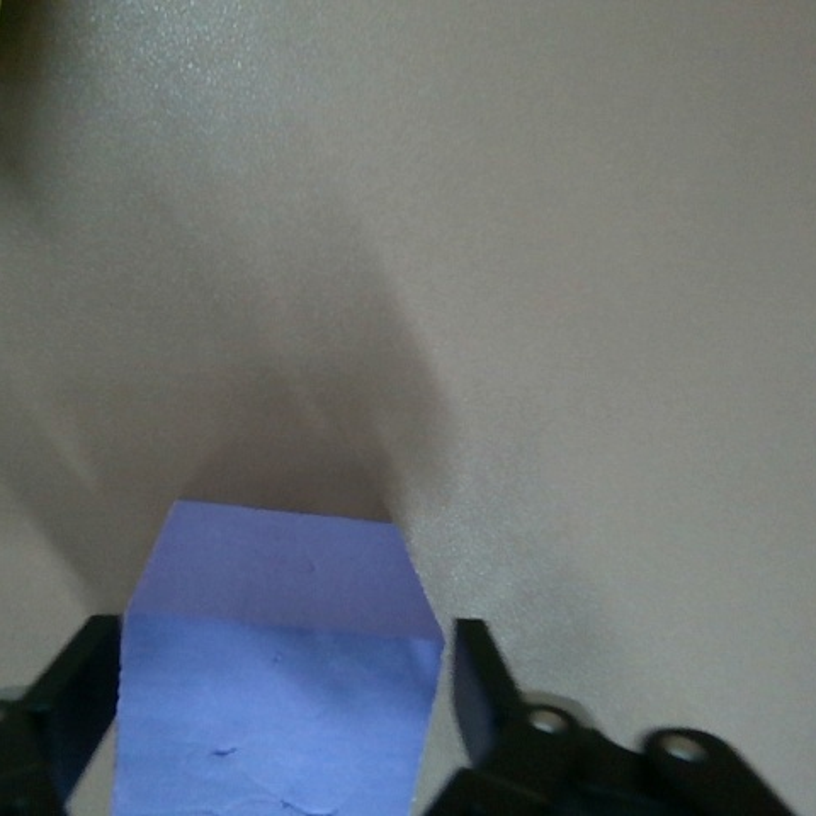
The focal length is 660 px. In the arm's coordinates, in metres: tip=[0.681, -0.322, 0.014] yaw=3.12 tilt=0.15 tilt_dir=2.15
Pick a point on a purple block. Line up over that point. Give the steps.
Purple block: pixel (283, 679)
Spot straight below the gripper: (287, 664)
Offset right in the picture ≈ 0.000 m
Offset up in the picture ≈ 0.023 m (measured parallel to the ground, though from here the point appears below the landing spot)
Picture right, in the arm's axes = (cos(yaw), sin(yaw)) = (cos(3.12), sin(3.12)) = (-1.000, 0.022)
Picture up, in the arm's axes = (-sin(yaw), cos(yaw)) = (-0.022, -1.000)
Move = offset right × picture right + offset up × picture up = 0.000 × (-1.000, 0.022) + 0.023 × (-0.022, -1.000) = (-0.001, -0.023) m
New position = tip + move = (0.681, -0.322) + (-0.001, -0.023) = (0.680, -0.345) m
Distance to move = √((-0.001)² + (-0.023)²) = 0.023 m
Lined up already (within 0.02 m)? 0.023 ≥ 0.02, so no
